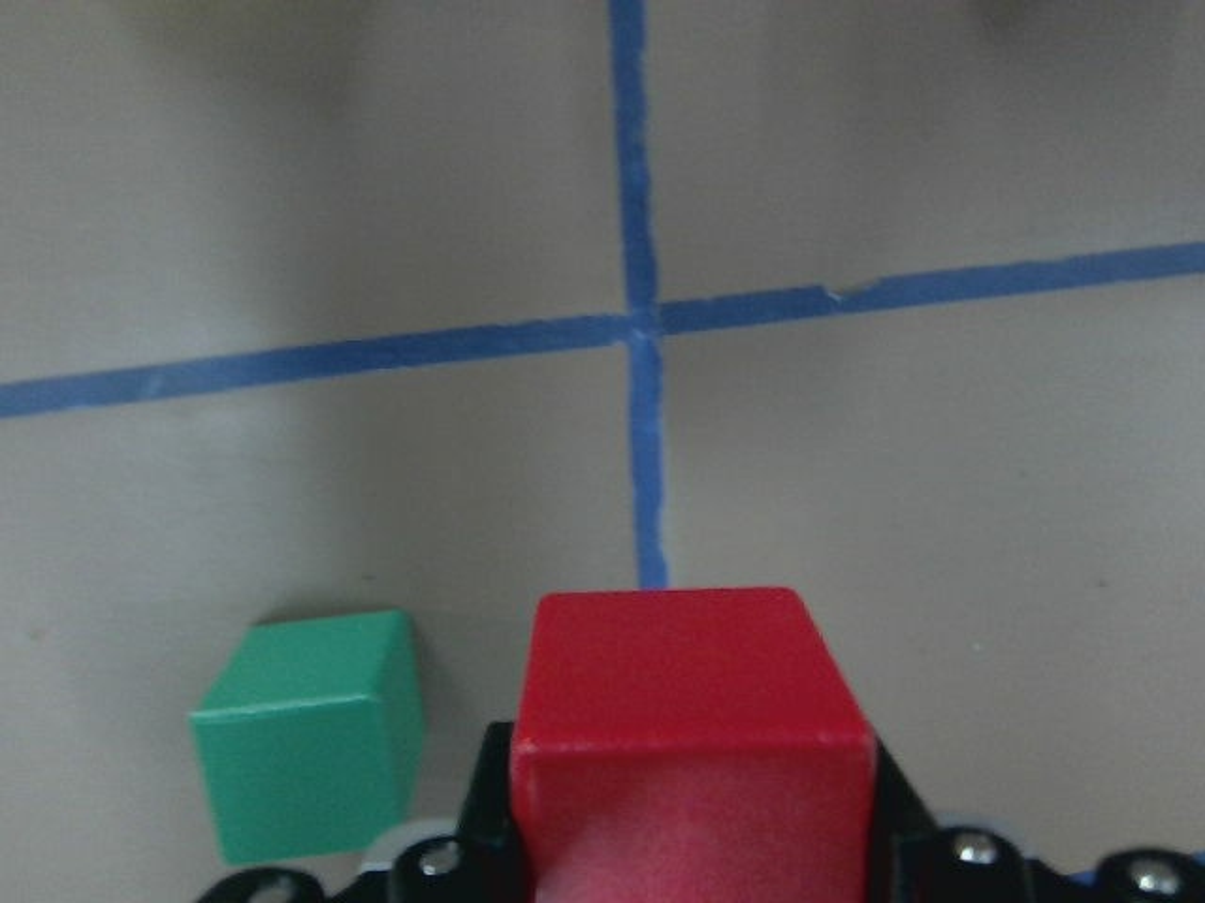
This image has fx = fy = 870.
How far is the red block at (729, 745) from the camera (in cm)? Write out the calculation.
Physical size: about 5.0 cm
Opposite edges: (513, 745), (874, 745)
Size in the image = 874 - 513 = 361 px
Distance = focal length * physical size / size in the image = 870 * 5.0 / 361 = 12.0 cm
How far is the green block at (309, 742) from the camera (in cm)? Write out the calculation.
Physical size: about 6.6 cm
Opposite edges: (294, 623), (323, 853)
Size in the image = sqrt((323 - 294)^2 + (853 - 623)^2) = 232 px
Distance = focal length * physical size / size in the image = 870 * 6.6 / 232 = 24.8 cm
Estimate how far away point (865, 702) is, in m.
0.304
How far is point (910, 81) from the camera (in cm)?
24.4
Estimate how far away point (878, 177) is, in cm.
25.1
